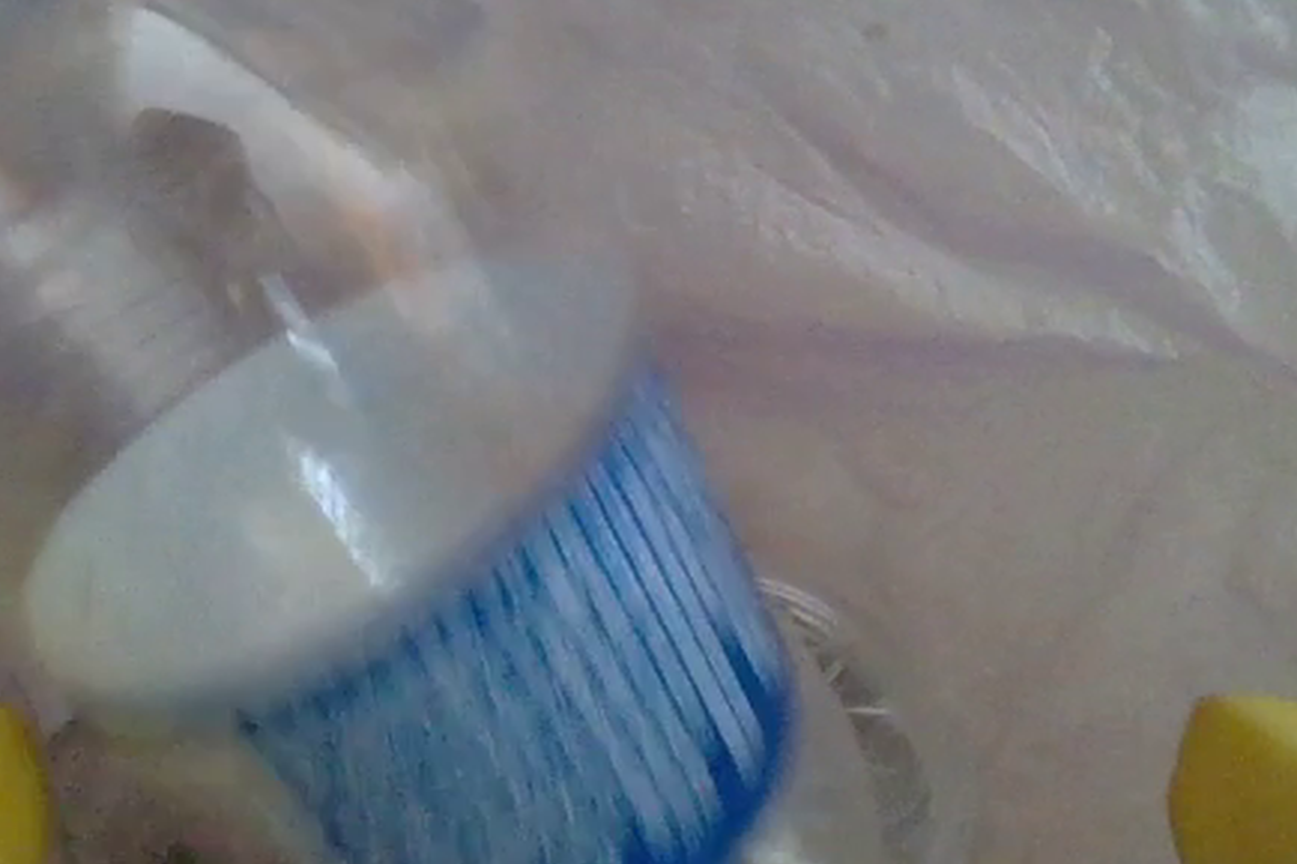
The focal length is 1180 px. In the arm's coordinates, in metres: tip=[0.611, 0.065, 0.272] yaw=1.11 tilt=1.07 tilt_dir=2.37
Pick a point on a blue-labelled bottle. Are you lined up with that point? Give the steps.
Blue-labelled bottle: pixel (497, 716)
Spot straight below the gripper: (606, 761)
Error right in the image: about -0.010 m
Error up in the image: about 0.002 m
Image right, in the arm's axes = (cos(yaw), sin(yaw)) = (cos(1.11), sin(1.11)) = (0.445, 0.896)
Image up, in the arm's axes = (-sin(yaw), cos(yaw)) = (-0.896, 0.445)
Move = error right * image right + error up * image up = -0.010 * (0.445, 0.896) + 0.002 * (-0.896, 0.445) = (-0.006, -0.008) m
New position = tip + move = (0.611, 0.065) + (-0.006, -0.008) = (0.605, 0.057) m
Length of the move = sqrt((-0.006)^2 + (-0.008)^2) = 0.010 m
Lined up (within 0.02 m)? 0.010 < 0.02, so yes
